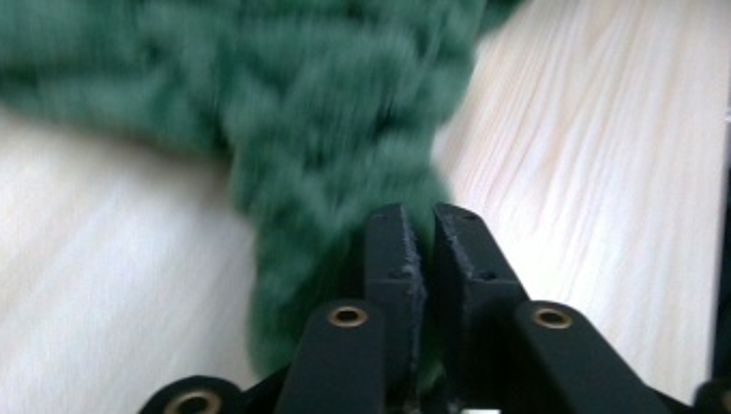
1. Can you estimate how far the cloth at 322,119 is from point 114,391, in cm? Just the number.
8.4
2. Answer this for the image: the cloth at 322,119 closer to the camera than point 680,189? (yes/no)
yes
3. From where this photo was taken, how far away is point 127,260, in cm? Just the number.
12.9
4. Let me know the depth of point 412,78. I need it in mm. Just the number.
123
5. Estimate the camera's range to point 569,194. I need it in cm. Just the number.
16.3
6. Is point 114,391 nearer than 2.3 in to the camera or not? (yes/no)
no
